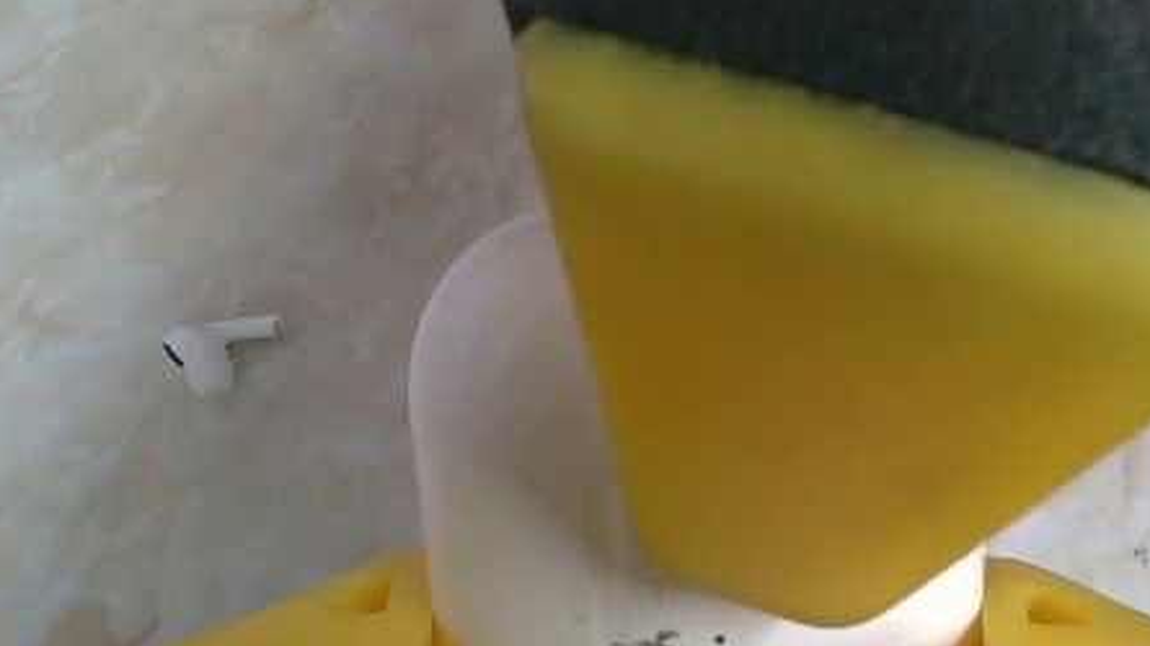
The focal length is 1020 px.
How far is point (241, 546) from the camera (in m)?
0.272
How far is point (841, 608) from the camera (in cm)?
6.4
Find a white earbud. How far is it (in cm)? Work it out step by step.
Pixel: (195, 347)
Edge pixels: (220, 321), (229, 388)
Apparent span = √((229 - 220)² + (388 - 321)²) = 68 px
Physical span ≈ 2.0 cm
Distance from the camera = focal length × physical span / apparent span = 1020 × 2.0 / 68 = 30.0 cm
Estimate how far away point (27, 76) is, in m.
0.350
